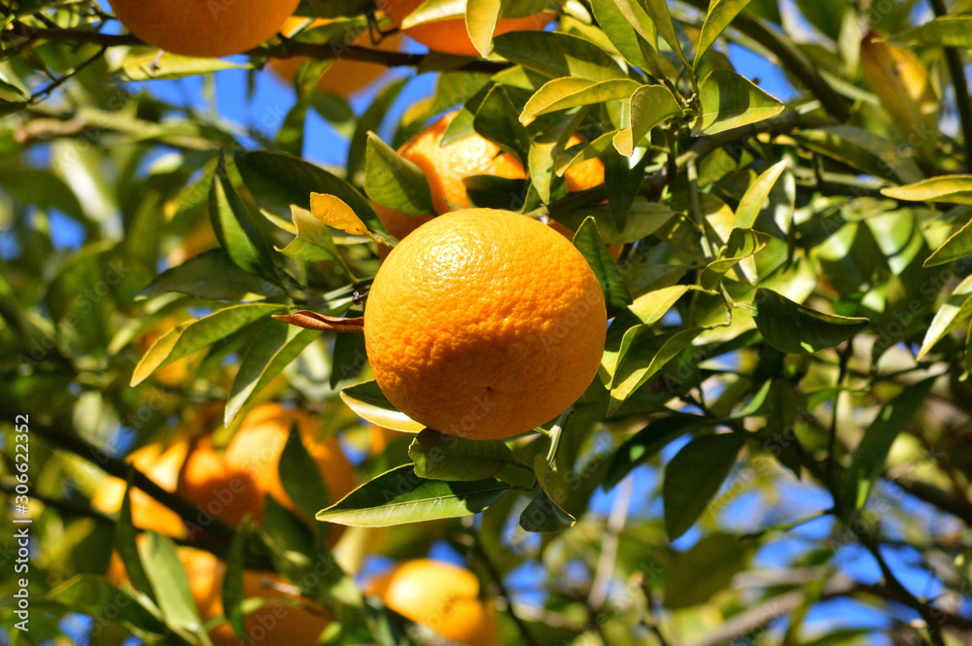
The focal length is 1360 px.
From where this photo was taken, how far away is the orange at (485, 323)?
15.3 inches.
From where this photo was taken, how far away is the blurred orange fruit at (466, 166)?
18.4 inches.
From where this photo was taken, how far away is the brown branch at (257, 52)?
20.4 inches.
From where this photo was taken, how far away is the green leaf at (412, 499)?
16.8 inches.
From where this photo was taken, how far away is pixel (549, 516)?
15.7 inches.
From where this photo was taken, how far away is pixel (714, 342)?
19.5 inches.
